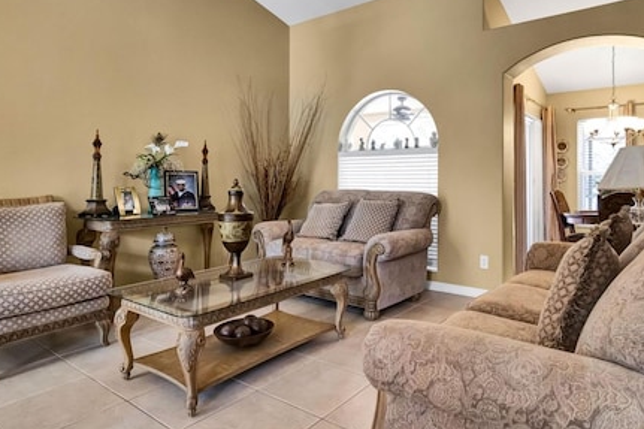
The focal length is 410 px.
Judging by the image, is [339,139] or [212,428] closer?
[212,428]

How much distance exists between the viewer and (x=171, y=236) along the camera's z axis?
406cm

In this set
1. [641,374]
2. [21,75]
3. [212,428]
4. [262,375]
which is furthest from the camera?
[21,75]

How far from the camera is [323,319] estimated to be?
11.0ft

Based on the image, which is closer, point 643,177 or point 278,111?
point 643,177

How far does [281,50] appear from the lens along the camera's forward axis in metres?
5.12

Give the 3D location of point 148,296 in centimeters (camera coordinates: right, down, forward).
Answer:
(-92, 43, 237)

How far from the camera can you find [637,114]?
5.39 m

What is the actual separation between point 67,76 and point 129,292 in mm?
2156

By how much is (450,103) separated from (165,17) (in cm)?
295

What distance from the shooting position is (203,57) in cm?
439

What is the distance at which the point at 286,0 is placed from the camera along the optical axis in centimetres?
467

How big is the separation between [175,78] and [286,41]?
1.67 meters

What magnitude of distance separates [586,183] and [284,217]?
15.5ft

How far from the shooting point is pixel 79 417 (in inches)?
83.3

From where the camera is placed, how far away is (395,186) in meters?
4.46

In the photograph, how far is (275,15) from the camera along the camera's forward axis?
5.01m

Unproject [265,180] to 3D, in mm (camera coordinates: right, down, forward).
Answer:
(-628, -419, 4782)

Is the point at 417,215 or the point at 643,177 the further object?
the point at 417,215

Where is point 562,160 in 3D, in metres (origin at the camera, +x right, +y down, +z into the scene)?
(3.90, -0.88, 6.16)

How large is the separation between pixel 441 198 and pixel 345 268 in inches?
57.8

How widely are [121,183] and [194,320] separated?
2367mm

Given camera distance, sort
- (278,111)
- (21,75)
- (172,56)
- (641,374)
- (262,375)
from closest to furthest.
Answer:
1. (641,374)
2. (262,375)
3. (21,75)
4. (172,56)
5. (278,111)
